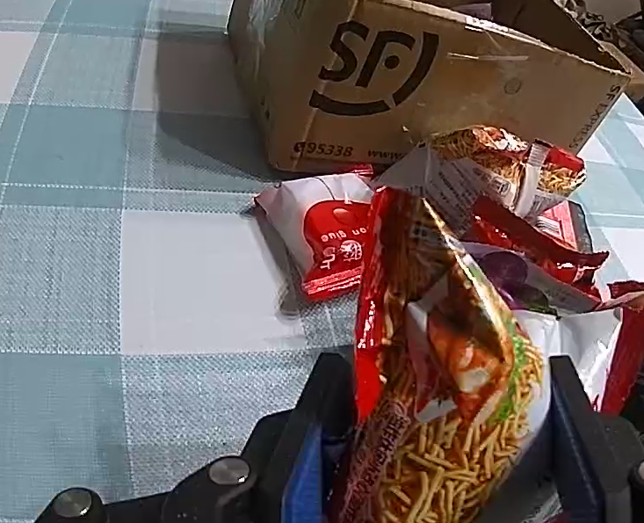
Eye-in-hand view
What depth does the camera see the open SF cardboard box at (405, 56) at in centimetres? Roughly is fine. Just the number.
23
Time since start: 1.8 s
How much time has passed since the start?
1.8 s have passed since the start.
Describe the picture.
A black gripper holds a snack bag above a checked tablecloth, with more packets and a cardboard box behind it.
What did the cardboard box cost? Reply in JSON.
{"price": null, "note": "can't tell from the photo"}
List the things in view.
Snack packets, cardboard box, checked tablecloth, black gripper
I need to know: is the noodle-snack bag at (445, 399) nearer the camera than pixel (17, 31) is? Answer yes or no.
Yes
